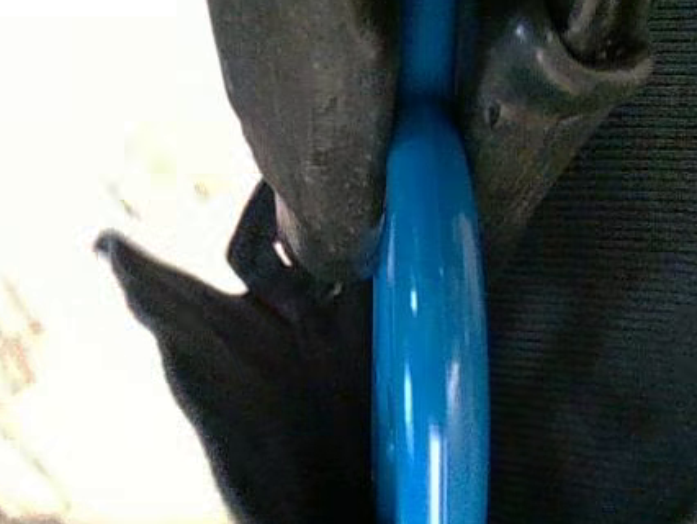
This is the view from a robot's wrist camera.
How far off is the spot at (x=416, y=138) from whoever took this picture? Use centimeters. Roughly is fine.
6 cm
Which is the more faraway one, the spot at (x=491, y=169) or the spot at (x=28, y=77)?
the spot at (x=28, y=77)
depth from camera for the spot at (x=455, y=452)
Use centimeters. Roughly is fine.
6 cm
Which is closer to where the photo was taken from, the spot at (x=326, y=316) or the spot at (x=560, y=138)?
the spot at (x=560, y=138)
Estimate how far from the lens the spot at (x=265, y=513) is. Use centimeters. Roughly is fine.
7 cm
